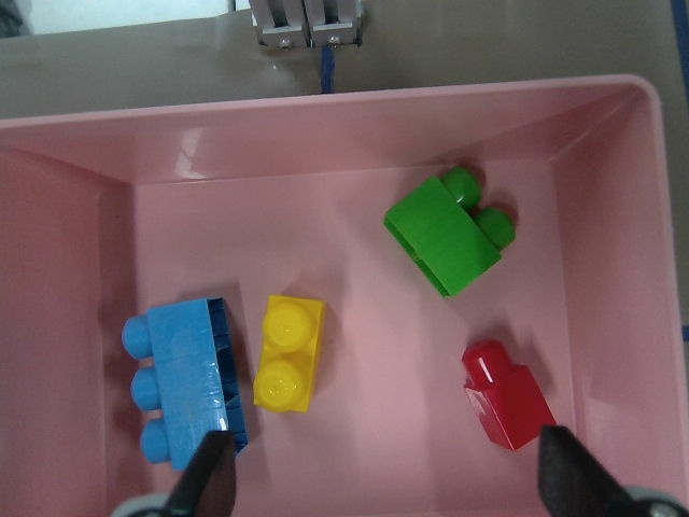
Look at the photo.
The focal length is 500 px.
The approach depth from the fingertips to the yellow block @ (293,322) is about 11.4 cm.
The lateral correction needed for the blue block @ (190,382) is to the left.
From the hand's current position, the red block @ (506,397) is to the right.
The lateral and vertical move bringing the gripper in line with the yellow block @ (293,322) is 4.1 cm left and 1.0 cm up.
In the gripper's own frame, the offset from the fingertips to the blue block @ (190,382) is 10.3 cm left, 2.9 cm down and 12.8 cm forward.
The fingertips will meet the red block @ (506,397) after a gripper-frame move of 7.8 cm right, 3.4 cm down and 12.0 cm forward.
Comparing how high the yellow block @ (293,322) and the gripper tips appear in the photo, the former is higher.
